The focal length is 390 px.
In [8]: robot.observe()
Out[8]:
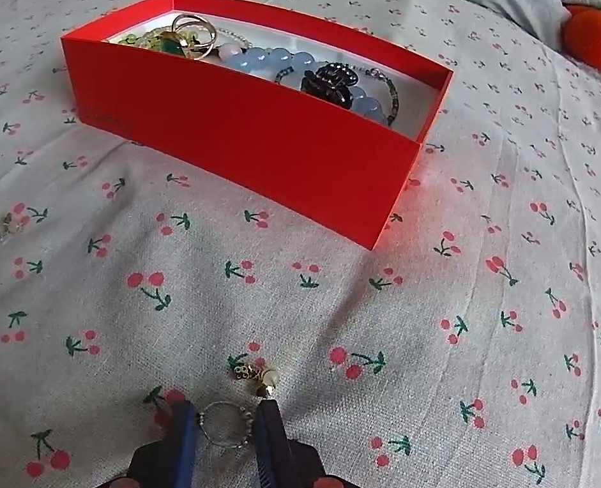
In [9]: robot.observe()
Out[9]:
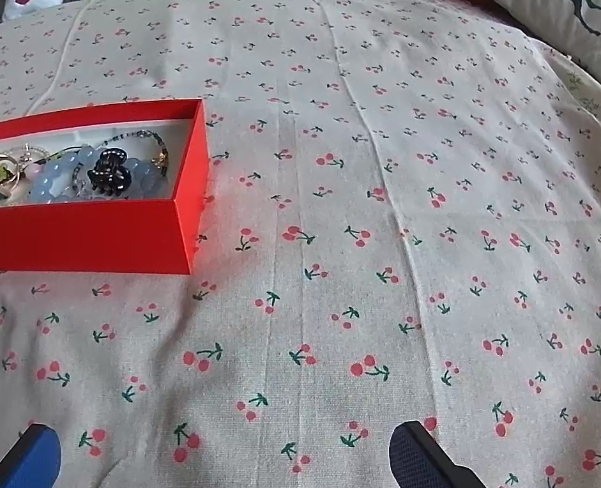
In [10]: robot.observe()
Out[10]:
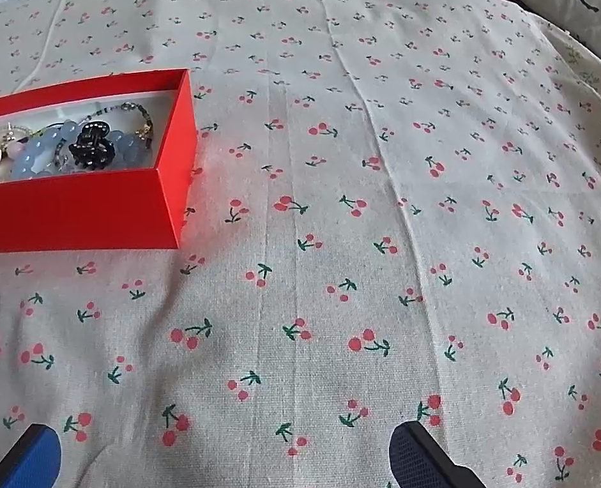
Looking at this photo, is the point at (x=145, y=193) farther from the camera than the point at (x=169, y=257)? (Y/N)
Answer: N
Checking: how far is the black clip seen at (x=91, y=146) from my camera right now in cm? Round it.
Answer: 17 centimetres
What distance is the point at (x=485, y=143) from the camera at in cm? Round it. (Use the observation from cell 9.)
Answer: 32 centimetres
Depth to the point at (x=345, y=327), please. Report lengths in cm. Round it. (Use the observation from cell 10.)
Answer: 17 centimetres
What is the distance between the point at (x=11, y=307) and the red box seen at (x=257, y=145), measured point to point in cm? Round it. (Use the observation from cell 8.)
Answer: 12 centimetres
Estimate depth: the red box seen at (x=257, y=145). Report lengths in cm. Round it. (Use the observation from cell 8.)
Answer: 15 centimetres
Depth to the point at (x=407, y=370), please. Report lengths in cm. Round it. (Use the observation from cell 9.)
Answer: 18 centimetres
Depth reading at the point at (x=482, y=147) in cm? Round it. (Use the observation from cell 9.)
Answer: 31 centimetres
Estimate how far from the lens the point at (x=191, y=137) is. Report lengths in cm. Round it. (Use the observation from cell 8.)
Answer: 17 centimetres
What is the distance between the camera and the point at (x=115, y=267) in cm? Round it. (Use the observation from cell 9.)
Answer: 20 centimetres
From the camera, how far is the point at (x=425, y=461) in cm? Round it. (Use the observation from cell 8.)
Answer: 11 centimetres
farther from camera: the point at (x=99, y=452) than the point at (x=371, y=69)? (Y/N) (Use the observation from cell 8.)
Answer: N
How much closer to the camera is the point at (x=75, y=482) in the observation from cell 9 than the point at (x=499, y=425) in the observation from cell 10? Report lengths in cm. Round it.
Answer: 3 centimetres
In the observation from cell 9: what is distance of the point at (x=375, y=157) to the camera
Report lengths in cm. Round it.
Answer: 28 centimetres
